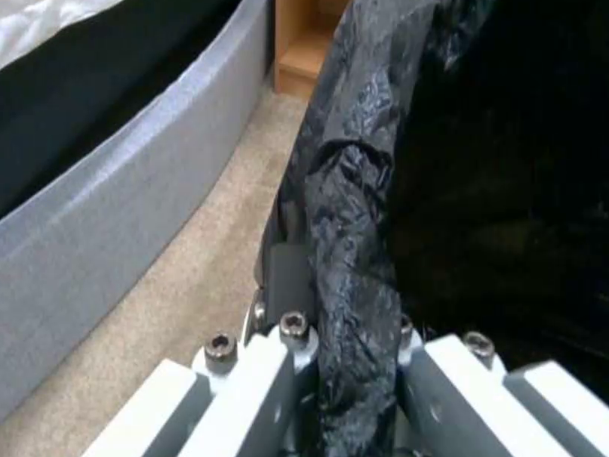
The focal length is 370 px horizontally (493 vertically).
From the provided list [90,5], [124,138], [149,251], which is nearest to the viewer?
[90,5]

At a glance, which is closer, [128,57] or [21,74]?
[21,74]

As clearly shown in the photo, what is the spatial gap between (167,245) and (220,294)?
0.127m

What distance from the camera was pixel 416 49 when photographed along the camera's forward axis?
0.399 feet

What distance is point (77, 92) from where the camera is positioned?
0.459 m

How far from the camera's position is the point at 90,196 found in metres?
0.470

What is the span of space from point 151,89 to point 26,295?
0.296 meters

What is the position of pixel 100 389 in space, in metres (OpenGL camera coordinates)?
(-0.286, -0.169, -0.496)

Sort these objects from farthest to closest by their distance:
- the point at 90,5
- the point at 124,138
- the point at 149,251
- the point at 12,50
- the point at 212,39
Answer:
the point at 212,39
the point at 149,251
the point at 124,138
the point at 90,5
the point at 12,50

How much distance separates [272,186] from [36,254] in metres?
0.433

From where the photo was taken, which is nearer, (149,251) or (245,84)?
(149,251)

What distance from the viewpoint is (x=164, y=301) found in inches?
23.18

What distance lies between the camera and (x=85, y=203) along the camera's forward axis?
1.528ft

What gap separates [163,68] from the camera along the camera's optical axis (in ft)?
1.999

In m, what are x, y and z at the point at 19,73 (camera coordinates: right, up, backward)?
(-0.316, 0.129, -0.389)

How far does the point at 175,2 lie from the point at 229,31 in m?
0.163

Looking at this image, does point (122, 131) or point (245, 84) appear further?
point (245, 84)

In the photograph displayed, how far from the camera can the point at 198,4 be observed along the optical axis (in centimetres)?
65.0

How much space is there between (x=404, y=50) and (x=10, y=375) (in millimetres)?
544

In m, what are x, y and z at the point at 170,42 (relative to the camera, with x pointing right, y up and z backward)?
(-0.223, 0.231, -0.598)

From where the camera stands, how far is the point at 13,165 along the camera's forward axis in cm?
40.9

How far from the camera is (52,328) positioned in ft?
1.553

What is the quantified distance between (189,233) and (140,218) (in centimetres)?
11.6
